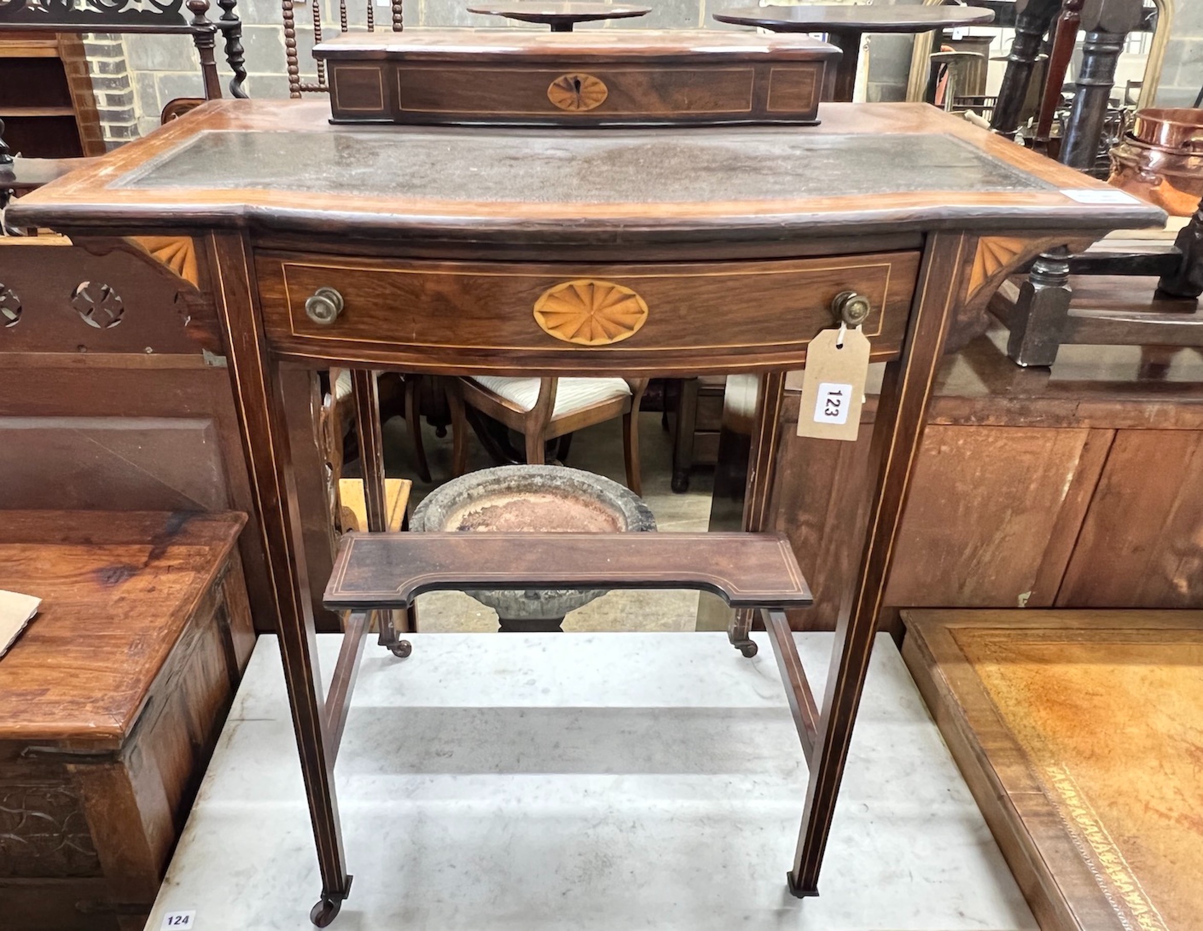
(1) Find which of the brown auction tag and pixel [743, 663] lies farther from the camera.
Solution: pixel [743, 663]
(2) What is the true 3D distance from the wooden box on table located at [573, 76] to the brown auction tag located at [834, 385] in inches?
Solution: 12.7 inches
(3) Could you check if the wooden box on table located at [573, 76] is closer to the camera than 20 inches? Reply YES or NO.
Solution: NO
(4) Does pixel [972, 618] appear closer to the camera than pixel [557, 59] in this picture? Reply YES or NO.
Solution: NO
(5) how far away is the wooden box lid located at [573, 47] from the camera in this shot
In inches, please.
Solution: 38.5 inches
(6) What's nearer the camera in this picture, pixel [1094, 458] or the wooden plank located at [563, 566]?
Solution: the wooden plank located at [563, 566]
